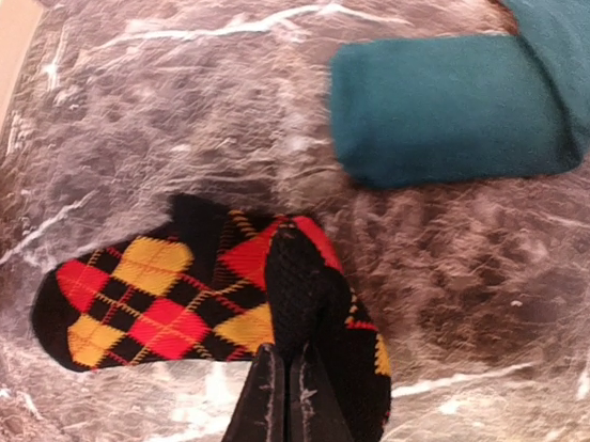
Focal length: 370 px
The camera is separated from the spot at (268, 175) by 19 centimetres.
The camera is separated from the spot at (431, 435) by 16 centimetres.
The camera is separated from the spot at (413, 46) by 17 centimetres.
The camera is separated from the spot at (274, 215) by 19 centimetres.
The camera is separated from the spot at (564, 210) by 15 centimetres.
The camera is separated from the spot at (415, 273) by 17 centimetres.
